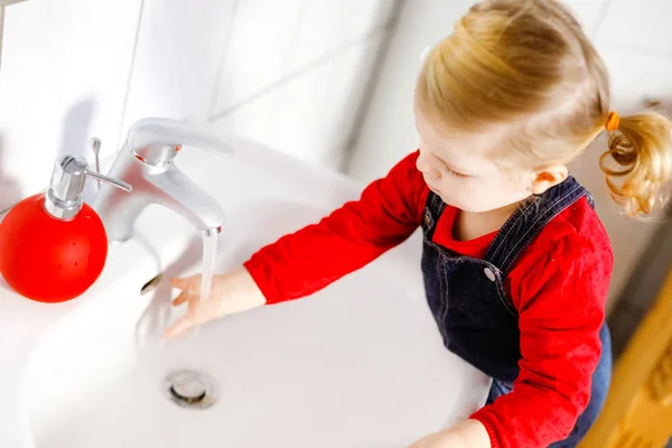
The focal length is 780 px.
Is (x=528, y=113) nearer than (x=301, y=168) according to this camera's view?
Yes

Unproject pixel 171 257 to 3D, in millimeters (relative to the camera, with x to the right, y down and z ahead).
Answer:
(-147, 30, 696)

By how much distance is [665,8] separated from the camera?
39.9 inches

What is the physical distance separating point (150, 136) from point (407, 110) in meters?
0.70

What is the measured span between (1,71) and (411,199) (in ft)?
1.35

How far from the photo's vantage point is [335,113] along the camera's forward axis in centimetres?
118

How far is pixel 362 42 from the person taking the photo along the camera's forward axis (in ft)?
3.67

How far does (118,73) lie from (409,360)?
38 centimetres

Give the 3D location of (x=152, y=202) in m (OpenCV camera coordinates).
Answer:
(-0.15, -0.02, 0.63)

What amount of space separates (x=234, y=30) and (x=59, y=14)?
0.83 ft

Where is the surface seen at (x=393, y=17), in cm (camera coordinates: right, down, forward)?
(9, -31, 118)

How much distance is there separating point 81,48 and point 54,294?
0.20 m

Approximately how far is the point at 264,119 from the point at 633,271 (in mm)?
636

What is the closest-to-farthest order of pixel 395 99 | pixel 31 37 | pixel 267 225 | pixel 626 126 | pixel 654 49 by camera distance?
1. pixel 31 37
2. pixel 626 126
3. pixel 267 225
4. pixel 654 49
5. pixel 395 99

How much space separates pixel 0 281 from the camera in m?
0.58

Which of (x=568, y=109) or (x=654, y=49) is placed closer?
(x=568, y=109)

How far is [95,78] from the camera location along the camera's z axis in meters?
0.65

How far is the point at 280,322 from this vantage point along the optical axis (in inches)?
31.4

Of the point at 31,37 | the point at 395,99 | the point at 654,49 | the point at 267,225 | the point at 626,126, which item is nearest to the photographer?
the point at 31,37

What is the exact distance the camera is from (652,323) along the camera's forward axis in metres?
1.18

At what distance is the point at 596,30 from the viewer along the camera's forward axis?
1.06 m

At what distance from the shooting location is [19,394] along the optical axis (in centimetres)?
51

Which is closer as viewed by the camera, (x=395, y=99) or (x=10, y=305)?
(x=10, y=305)
